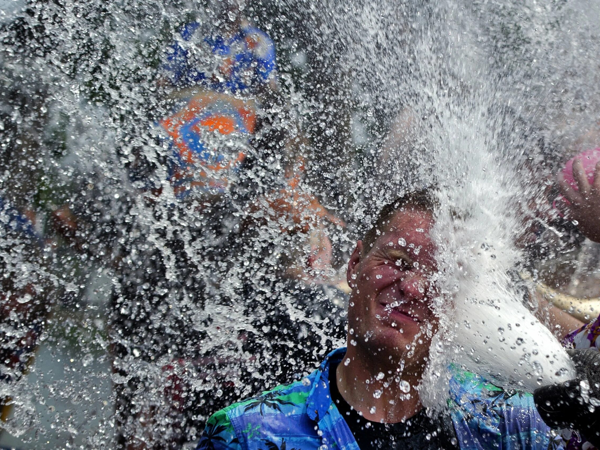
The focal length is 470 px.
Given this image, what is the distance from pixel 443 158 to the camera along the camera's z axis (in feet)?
9.23

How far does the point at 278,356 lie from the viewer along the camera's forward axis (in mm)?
2390

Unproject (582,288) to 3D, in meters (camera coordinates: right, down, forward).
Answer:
(1.59, 0.36, 2.67)

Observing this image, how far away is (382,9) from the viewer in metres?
3.86

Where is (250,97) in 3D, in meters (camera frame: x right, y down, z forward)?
(-0.34, -0.87, 3.21)

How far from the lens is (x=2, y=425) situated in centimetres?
250

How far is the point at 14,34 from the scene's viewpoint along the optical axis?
9.67 ft

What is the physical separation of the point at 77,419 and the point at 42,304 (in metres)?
0.67

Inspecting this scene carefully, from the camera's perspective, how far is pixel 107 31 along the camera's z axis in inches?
126

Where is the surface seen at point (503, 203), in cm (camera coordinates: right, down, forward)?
(103, -11, 240)

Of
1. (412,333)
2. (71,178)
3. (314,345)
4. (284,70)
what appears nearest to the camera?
(412,333)

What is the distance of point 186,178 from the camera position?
2847mm

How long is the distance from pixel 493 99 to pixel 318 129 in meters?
1.33

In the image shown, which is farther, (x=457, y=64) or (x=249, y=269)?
(x=457, y=64)

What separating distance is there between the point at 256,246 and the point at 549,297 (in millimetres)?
1721

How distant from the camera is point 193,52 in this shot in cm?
326

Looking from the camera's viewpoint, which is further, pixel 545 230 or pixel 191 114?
pixel 191 114

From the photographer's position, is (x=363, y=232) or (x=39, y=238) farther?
(x=363, y=232)

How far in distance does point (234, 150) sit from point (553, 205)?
1.83 meters

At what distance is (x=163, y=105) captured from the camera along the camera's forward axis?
9.97 ft

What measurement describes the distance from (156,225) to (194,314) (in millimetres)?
578

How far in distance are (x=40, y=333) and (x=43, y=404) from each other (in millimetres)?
383

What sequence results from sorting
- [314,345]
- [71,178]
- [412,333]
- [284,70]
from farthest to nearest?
[284,70], [71,178], [314,345], [412,333]
